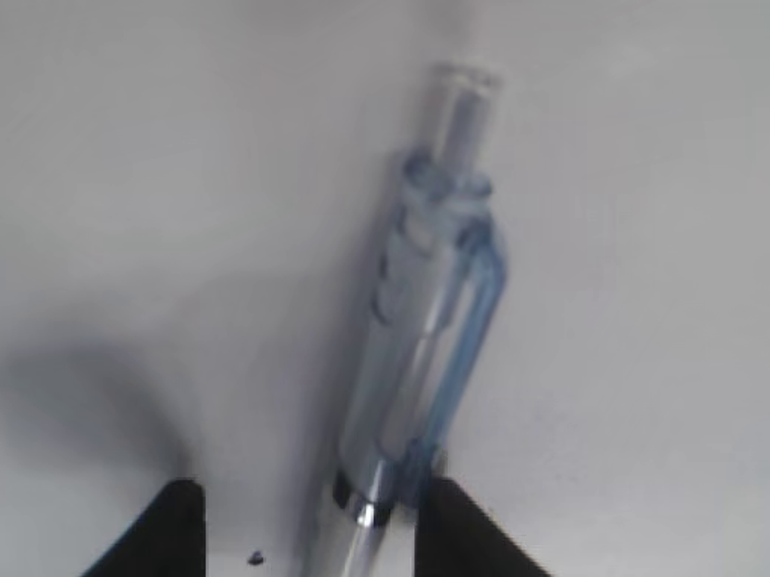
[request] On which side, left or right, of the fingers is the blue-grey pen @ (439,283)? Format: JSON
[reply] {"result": "right"}
